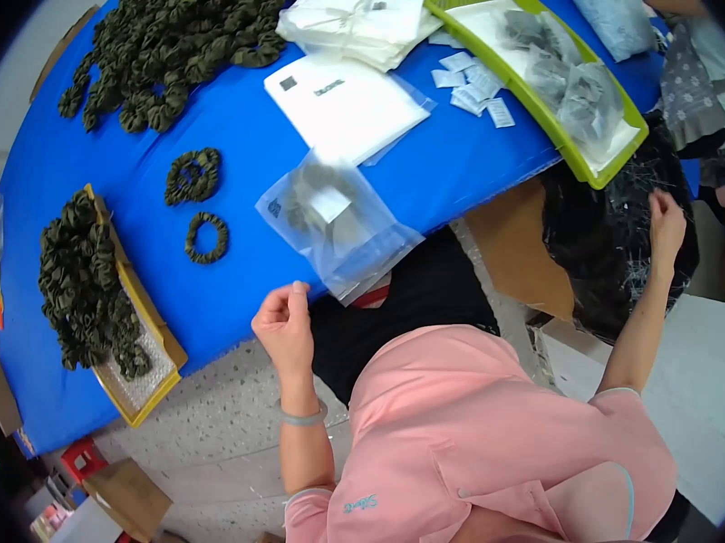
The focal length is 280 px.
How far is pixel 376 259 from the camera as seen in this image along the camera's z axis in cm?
34.4

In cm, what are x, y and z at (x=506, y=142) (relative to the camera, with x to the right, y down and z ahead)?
(20.6, -18.8, 33.1)

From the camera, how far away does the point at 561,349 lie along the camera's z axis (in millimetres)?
815

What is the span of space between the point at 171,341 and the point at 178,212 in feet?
0.61

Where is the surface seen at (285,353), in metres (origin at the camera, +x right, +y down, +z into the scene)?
(-0.086, 0.091, 0.291)

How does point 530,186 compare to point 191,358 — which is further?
point 530,186

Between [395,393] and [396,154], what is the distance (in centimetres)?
30.0

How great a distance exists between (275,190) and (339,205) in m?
0.09

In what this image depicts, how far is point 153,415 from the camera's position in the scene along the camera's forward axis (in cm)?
123.0

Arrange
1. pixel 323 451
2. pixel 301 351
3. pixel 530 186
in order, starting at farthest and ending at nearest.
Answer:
pixel 530 186 → pixel 323 451 → pixel 301 351

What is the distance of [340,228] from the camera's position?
0.943 ft

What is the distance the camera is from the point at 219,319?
1.136 feet

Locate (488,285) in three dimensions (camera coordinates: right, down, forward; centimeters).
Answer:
(53.2, 5.9, 109.2)

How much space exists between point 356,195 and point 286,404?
0.26 m

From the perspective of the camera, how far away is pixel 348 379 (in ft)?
1.57

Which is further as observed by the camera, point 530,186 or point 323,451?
point 530,186

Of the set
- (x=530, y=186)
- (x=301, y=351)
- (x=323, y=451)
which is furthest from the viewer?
(x=530, y=186)

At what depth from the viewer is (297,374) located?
0.29 m

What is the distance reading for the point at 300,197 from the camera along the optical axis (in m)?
0.30

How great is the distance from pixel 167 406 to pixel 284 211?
165.5 cm

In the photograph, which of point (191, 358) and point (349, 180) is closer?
point (349, 180)

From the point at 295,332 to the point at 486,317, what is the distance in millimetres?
363

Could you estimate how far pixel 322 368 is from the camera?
50.9 cm
